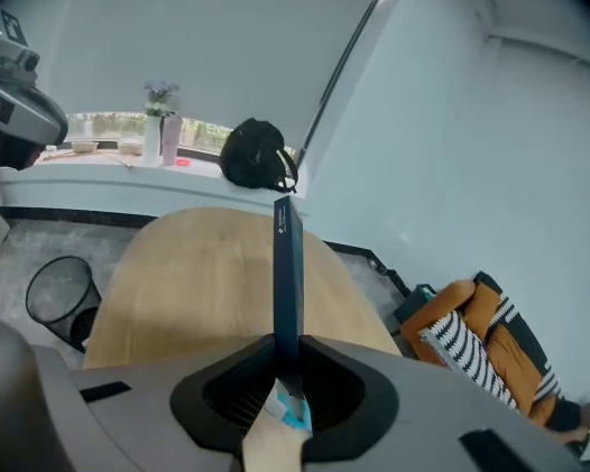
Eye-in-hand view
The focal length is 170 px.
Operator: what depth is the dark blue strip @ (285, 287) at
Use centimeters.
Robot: about 11.5 centimeters
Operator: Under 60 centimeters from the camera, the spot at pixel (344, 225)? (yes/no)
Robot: no
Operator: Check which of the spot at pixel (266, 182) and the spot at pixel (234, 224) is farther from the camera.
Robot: the spot at pixel (266, 182)
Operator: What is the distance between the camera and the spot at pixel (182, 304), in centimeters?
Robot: about 20.5 centimeters
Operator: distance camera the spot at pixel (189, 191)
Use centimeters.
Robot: about 79.8 centimeters
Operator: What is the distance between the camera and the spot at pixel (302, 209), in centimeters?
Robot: about 110.1 centimeters
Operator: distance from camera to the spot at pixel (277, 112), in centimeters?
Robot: about 92.0 centimeters
